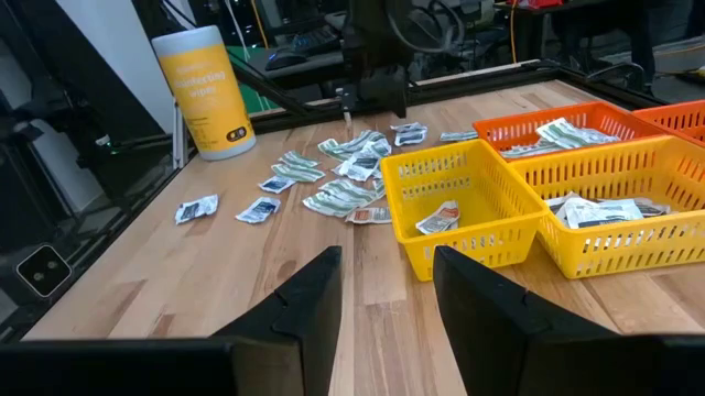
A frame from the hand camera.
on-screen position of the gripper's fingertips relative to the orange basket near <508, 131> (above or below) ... below
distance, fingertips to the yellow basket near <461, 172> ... 11.9 inches
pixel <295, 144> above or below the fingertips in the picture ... above
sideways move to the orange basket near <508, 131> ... 6.6 inches to the right
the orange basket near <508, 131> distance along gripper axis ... 13.1 inches
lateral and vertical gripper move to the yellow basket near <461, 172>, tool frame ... 3.9 inches to the right / 2.1 inches down
